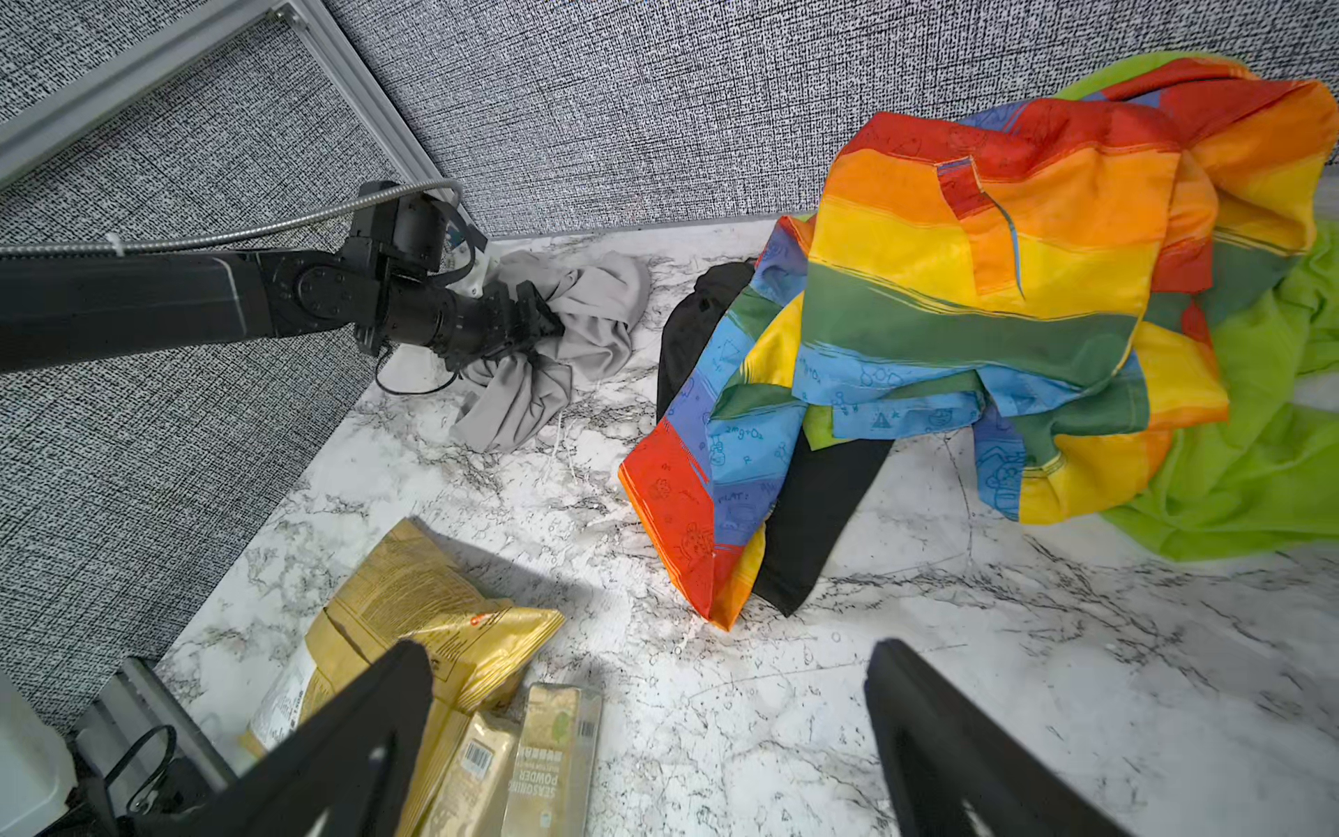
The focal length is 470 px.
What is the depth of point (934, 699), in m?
0.08
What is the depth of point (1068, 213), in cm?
29.1
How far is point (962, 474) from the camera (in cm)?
34.1
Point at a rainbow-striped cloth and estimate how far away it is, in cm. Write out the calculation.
Pixel: (1015, 266)
Endpoints: (925, 120), (1050, 522)
Size in pixels = sqrt((1050 - 925)^2 + (522 - 120)^2) = 421 px
Actual size ≈ 28.9 cm
Distance from the camera = focal length * actual size / size in pixels = 470 * 28.9 / 421 = 32.3 cm
